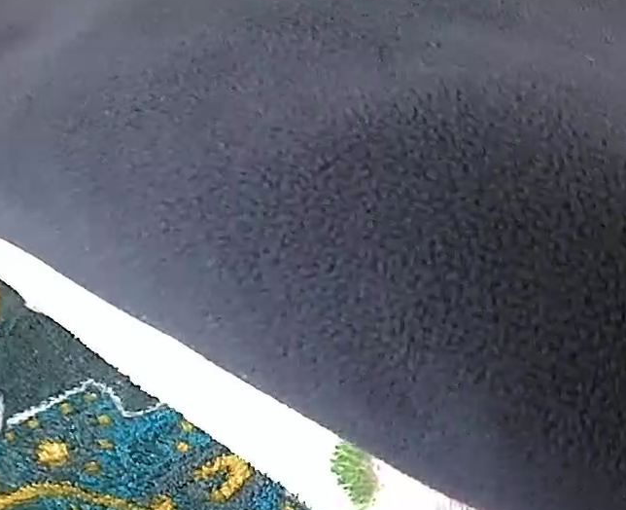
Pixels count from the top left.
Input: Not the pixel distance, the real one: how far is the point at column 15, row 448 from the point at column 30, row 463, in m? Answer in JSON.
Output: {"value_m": 0.006}
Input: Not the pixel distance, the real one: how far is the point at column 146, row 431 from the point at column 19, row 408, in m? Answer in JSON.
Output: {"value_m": 0.032}
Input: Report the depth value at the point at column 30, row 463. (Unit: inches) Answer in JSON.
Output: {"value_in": 4.4}
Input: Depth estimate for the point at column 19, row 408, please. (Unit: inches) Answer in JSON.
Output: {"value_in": 4.8}
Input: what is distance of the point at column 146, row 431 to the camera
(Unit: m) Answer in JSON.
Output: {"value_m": 0.120}
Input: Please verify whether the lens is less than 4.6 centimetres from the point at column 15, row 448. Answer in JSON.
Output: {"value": false}
